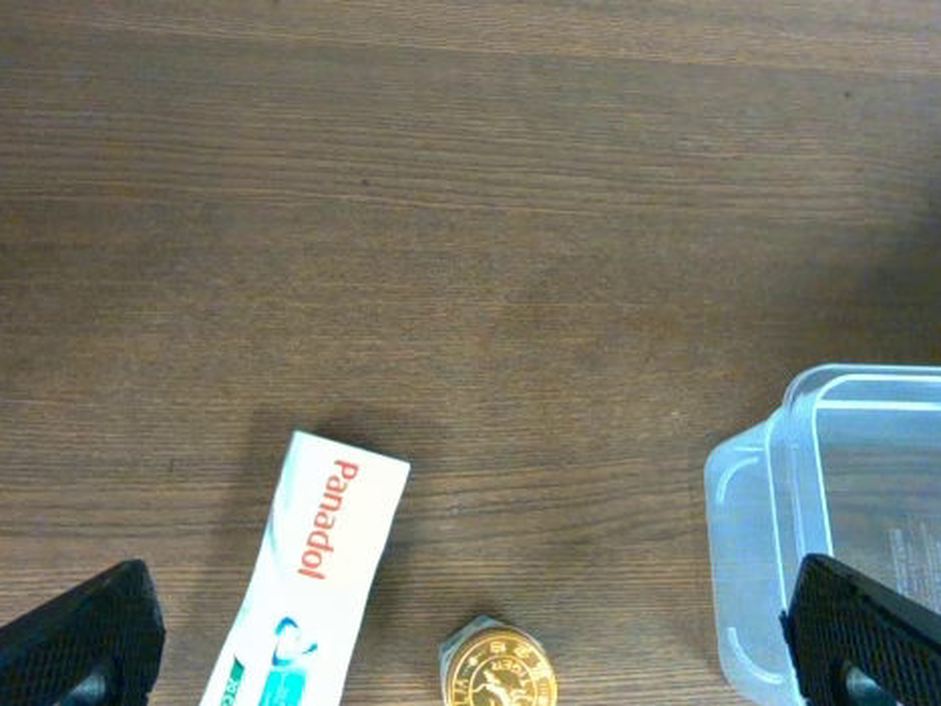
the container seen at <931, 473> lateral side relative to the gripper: Right.
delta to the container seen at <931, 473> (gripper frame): Right by 22.5 cm, then down by 11.9 cm, then forward by 19.5 cm.
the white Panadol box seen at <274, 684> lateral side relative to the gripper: Left.
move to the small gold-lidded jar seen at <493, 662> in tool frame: Right by 0.5 cm, then down by 12.4 cm, then forward by 8.9 cm.
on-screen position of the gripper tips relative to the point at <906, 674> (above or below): Above.
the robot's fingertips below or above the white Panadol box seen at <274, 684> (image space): Above.
